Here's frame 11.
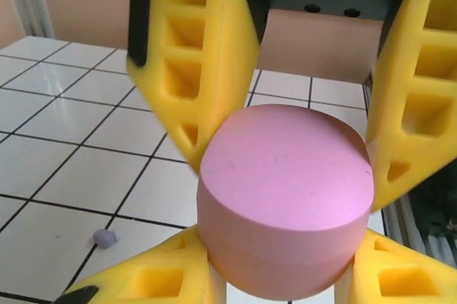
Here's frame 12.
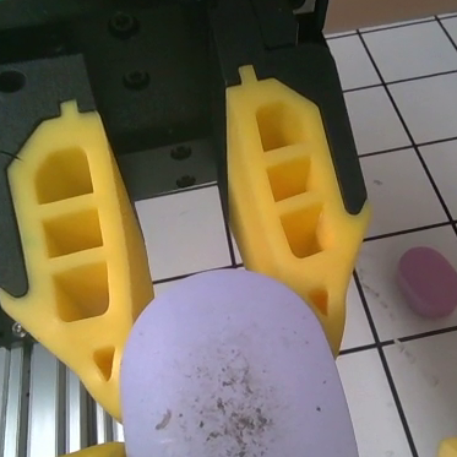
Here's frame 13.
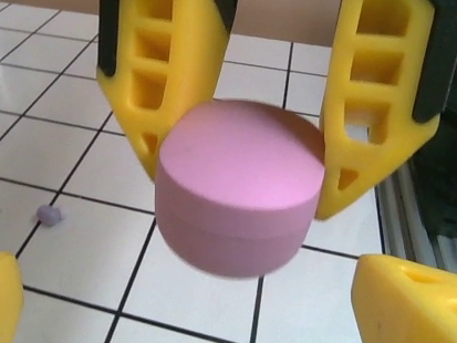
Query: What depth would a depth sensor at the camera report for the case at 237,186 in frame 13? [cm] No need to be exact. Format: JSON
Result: {"value_cm": 10}
